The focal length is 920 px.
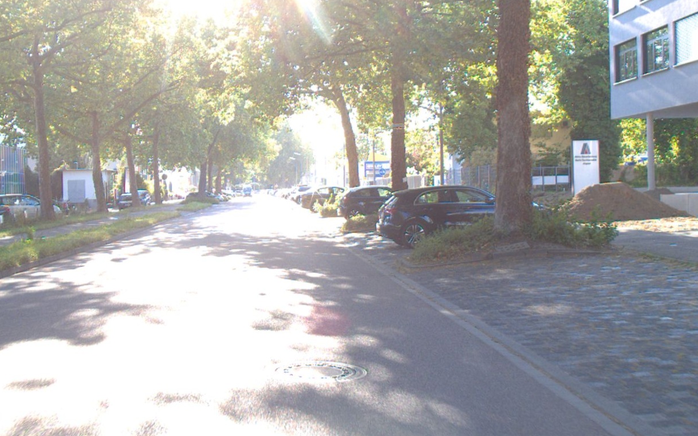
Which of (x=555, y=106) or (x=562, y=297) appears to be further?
(x=555, y=106)

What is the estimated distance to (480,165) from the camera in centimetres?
5716

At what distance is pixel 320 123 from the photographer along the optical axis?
5267 centimetres

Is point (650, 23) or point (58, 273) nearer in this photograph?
point (58, 273)

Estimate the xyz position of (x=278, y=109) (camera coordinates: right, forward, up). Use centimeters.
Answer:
(-315, 4098, 461)

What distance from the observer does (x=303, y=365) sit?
25.7 ft

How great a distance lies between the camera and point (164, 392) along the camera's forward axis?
681 cm

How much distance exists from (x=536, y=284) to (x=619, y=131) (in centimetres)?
6614

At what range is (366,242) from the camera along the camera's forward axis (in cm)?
2450

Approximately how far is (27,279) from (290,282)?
509cm

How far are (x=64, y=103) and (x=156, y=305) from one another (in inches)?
1822

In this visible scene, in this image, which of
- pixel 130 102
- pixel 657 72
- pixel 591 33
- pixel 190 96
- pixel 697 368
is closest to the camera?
pixel 697 368

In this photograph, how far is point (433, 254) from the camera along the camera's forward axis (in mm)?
17644

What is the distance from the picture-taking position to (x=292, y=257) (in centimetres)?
1958

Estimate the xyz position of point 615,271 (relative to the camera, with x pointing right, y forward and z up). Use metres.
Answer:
(4.01, 14.29, -0.76)

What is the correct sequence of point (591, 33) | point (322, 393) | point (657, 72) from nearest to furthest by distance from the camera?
point (322, 393) → point (657, 72) → point (591, 33)

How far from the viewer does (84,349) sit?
8.48 m

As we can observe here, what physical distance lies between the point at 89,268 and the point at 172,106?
50431mm

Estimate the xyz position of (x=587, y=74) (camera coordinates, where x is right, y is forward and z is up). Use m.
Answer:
(18.85, 74.34, 10.87)

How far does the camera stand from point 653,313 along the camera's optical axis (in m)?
10.2

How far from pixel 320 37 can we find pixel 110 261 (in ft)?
56.8

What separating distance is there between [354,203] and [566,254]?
2417 cm

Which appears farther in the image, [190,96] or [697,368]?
[190,96]
